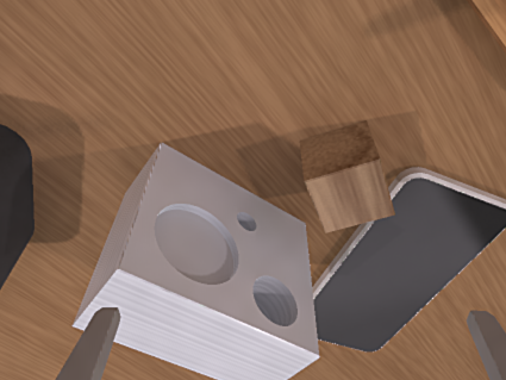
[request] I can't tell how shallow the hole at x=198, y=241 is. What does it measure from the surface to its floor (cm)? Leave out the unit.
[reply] 0.4
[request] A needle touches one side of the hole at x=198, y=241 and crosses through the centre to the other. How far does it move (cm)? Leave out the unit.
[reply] 4.1
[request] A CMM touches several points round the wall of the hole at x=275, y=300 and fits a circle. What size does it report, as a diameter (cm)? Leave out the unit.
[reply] 2.5
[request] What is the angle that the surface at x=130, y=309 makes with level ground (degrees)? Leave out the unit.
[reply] 0
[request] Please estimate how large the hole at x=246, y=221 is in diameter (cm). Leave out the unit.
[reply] 1.2
